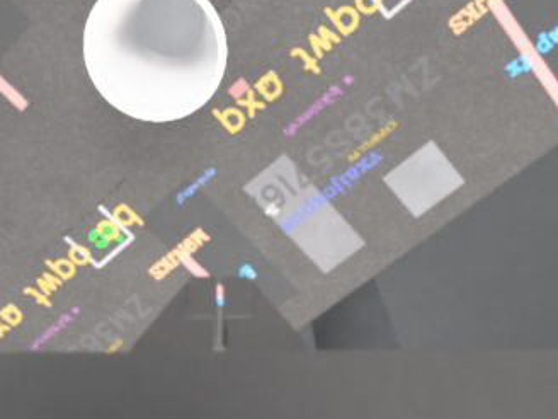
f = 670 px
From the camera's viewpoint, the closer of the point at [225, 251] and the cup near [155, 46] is the cup near [155, 46].
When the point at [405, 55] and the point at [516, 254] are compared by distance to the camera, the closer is the point at [405, 55].
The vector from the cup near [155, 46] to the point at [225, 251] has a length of 16.8 cm.
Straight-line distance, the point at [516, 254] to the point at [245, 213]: 93.3 cm.
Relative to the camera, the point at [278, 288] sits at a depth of 55.3 cm.
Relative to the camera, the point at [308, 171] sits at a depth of 51.3 cm.
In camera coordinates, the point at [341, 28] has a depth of 47.2 cm.
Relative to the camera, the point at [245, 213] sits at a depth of 52.4 cm.
